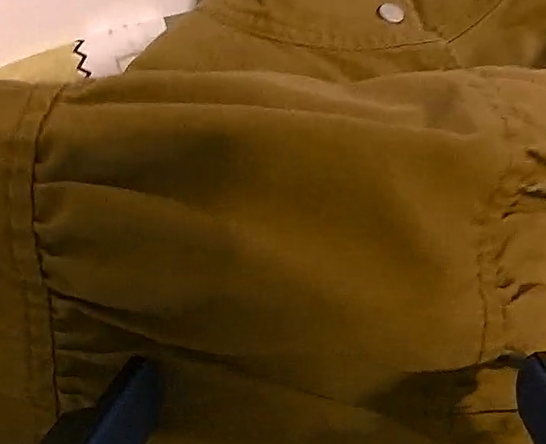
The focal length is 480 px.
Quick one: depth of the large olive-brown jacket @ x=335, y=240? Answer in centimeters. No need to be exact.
Looks like 10 centimeters.
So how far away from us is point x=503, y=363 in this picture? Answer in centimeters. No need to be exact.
11 centimeters.
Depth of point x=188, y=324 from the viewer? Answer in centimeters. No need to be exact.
Roughly 10 centimeters from the viewpoint.
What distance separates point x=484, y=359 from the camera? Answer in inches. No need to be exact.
Point x=484, y=359 sits about 4 inches away.
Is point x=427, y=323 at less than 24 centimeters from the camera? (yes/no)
yes
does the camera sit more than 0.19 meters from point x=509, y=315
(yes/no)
no
